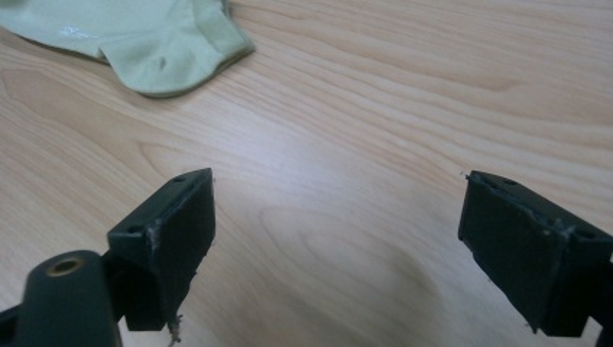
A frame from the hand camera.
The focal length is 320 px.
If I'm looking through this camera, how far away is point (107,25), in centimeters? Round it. 22 cm.
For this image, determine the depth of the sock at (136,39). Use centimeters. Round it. 19 cm.
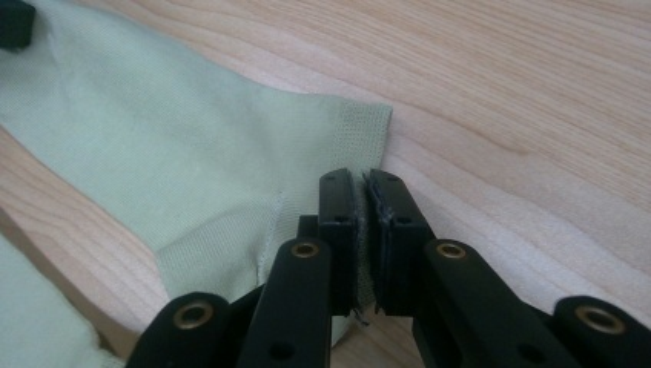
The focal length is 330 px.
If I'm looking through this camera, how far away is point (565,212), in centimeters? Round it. 11 cm.
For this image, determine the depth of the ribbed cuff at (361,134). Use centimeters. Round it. 10 cm.
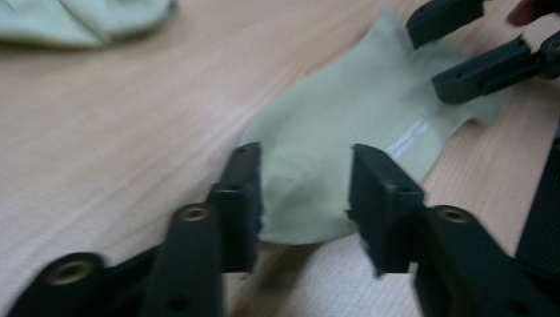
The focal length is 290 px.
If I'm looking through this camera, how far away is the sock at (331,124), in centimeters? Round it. 15 cm.
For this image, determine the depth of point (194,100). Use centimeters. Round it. 14 cm.
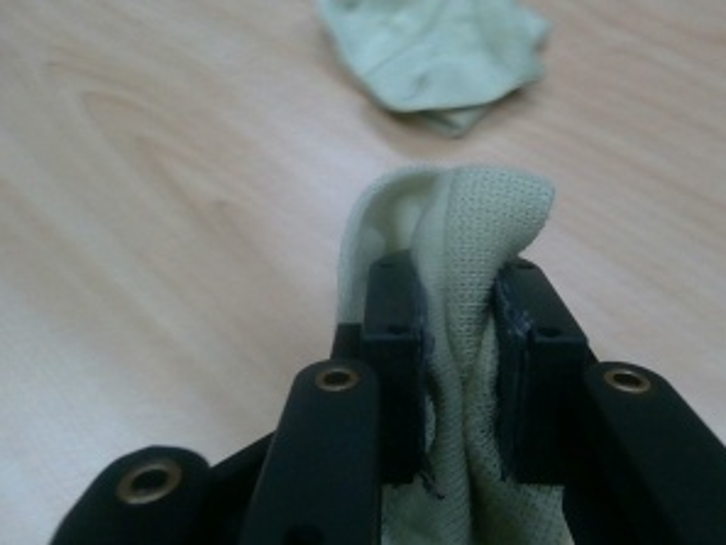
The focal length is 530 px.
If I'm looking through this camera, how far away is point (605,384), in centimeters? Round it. 7 cm.
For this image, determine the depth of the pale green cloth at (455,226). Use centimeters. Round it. 9 cm.
